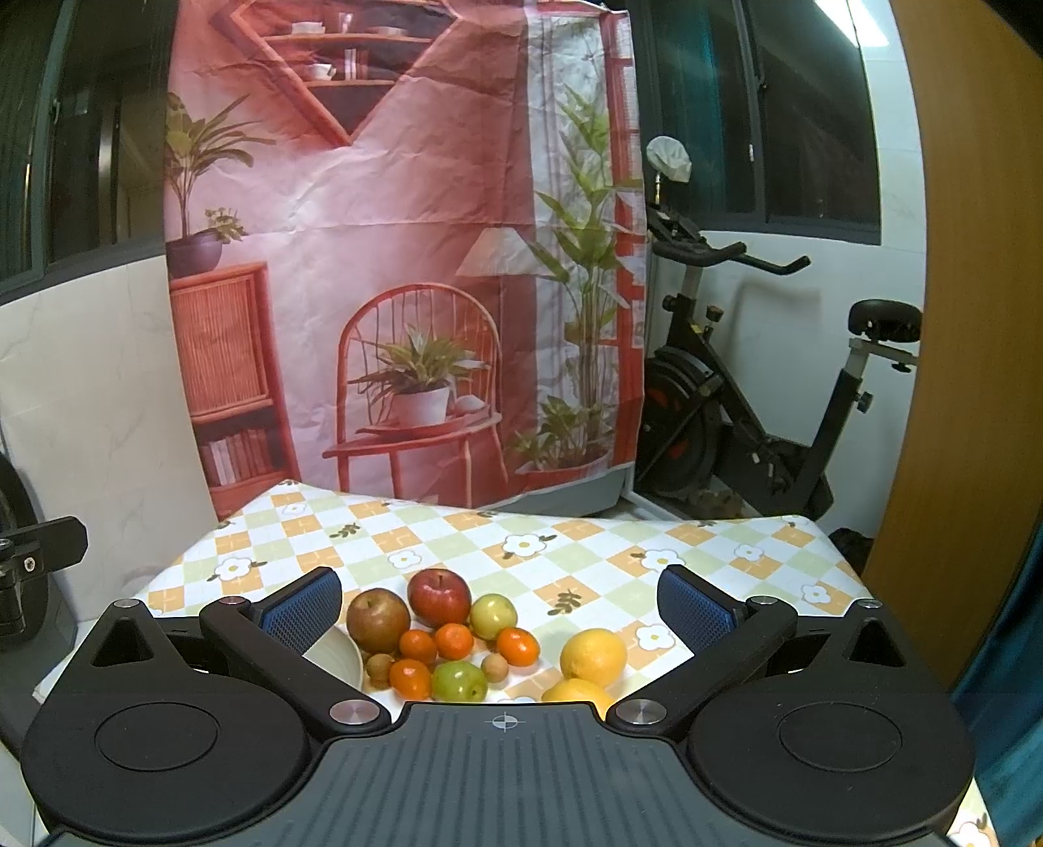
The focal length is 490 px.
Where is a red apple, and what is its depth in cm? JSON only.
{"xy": [439, 597], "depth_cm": 48.5}
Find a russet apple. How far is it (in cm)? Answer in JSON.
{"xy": [377, 619], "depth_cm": 45.2}
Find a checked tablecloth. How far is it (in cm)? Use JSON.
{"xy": [587, 541], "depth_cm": 67.0}
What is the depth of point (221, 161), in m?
0.76
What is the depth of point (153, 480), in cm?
115.5
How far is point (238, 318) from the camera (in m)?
0.90
